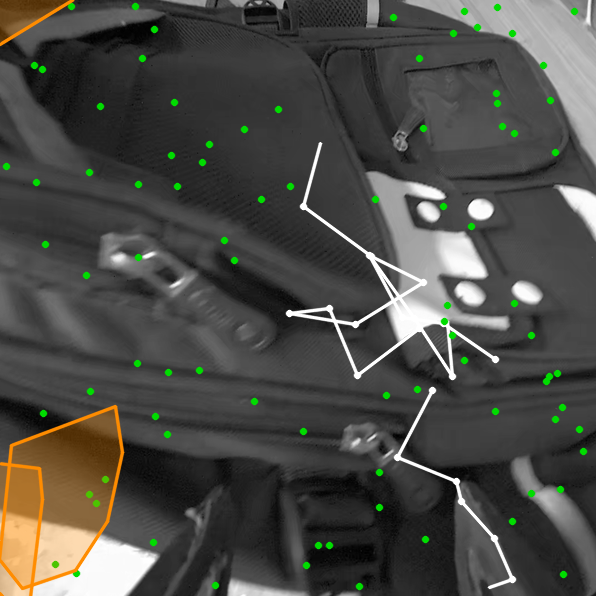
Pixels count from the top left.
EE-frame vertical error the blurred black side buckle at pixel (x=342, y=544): down: 0.039m
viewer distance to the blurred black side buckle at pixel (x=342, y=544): 0.124m
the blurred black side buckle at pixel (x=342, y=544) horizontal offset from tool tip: right: 0.001m
